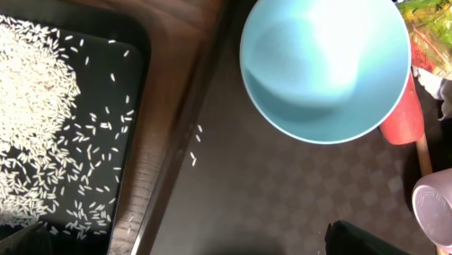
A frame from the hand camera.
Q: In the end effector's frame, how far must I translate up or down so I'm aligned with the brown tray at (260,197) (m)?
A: 0.082 down
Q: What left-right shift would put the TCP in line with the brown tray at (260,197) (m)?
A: 0.060 to the right
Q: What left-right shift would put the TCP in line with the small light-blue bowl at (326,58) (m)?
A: 0.113 to the right
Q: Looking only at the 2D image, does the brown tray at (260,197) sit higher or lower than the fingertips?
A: higher
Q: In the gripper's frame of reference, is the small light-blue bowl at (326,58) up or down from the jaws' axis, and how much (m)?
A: 0.024 up
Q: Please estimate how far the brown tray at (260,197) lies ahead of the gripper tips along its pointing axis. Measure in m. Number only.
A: 0.124
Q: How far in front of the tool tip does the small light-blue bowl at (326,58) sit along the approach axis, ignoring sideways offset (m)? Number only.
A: 0.171
